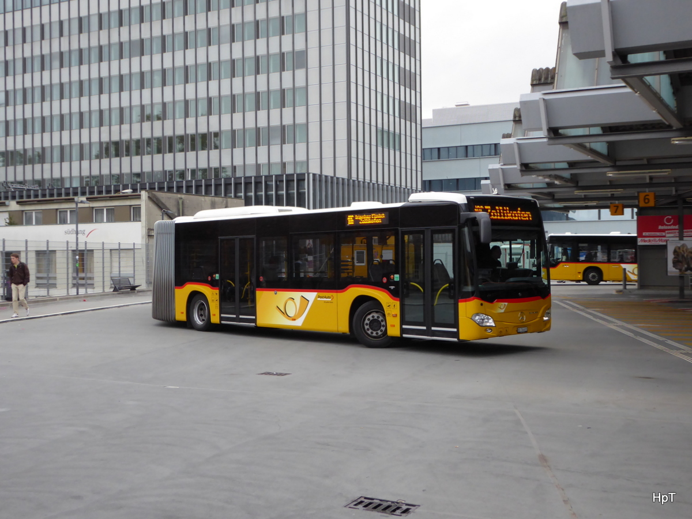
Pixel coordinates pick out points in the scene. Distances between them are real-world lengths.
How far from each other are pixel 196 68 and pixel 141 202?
2604 cm

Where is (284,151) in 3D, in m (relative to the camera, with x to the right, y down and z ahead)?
(-4.95, -8.66, 61.38)

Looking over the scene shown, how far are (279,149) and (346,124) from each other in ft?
19.6

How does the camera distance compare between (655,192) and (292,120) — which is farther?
(292,120)

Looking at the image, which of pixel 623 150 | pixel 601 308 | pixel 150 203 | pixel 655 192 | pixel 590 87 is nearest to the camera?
pixel 590 87

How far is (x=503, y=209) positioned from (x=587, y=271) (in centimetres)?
3197

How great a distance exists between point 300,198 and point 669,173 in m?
39.1

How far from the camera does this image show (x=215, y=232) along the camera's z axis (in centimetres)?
1770

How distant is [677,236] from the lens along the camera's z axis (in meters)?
30.9

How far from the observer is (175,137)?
65.5 metres

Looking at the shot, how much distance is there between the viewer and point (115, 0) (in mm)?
66875

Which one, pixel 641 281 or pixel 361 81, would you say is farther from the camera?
pixel 361 81

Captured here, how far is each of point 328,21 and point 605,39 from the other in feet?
171

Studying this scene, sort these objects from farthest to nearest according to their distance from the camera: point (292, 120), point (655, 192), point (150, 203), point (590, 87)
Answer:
point (292, 120)
point (150, 203)
point (655, 192)
point (590, 87)

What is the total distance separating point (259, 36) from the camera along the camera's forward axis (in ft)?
203

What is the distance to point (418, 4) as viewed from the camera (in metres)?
70.9

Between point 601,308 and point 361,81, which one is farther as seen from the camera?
point 361,81

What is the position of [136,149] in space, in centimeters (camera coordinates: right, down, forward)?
(-1843, -974, 6719)

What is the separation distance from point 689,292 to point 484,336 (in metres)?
24.2

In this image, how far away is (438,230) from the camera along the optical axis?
44.2ft

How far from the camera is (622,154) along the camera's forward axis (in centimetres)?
1962

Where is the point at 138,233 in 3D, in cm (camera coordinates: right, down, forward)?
(-1127, -143, 4144)

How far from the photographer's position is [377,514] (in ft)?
16.3
